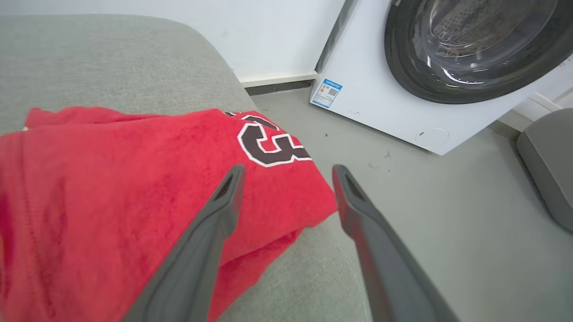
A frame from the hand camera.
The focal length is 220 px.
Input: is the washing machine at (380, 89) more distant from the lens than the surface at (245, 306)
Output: yep
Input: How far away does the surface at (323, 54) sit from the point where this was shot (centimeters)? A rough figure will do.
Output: 81 cm.
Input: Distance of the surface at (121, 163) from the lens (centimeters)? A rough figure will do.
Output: I'd estimate 13 cm.
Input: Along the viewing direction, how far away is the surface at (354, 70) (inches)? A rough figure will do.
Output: About 29 in.
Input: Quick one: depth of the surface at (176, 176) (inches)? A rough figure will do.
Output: About 5 in.
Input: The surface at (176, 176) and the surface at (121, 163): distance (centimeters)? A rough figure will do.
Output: Roughly 3 cm in a straight line.
